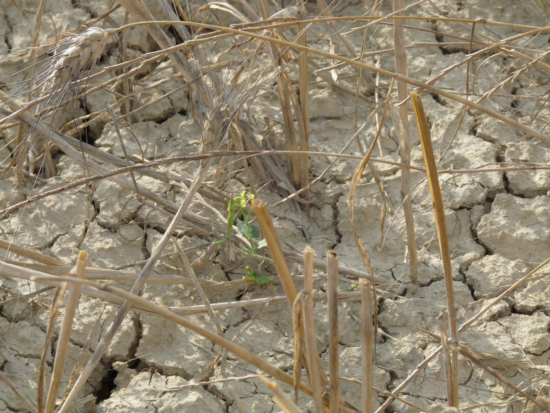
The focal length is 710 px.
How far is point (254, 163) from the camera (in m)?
0.62
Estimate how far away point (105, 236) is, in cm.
60.4
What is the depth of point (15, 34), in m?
0.74
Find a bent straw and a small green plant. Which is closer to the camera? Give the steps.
Bent straw: pixel (442, 232), depth: about 39.1 cm
Small green plant: pixel (246, 233), depth: about 55.1 cm
Depths: 39.1 < 55.1
Answer: bent straw
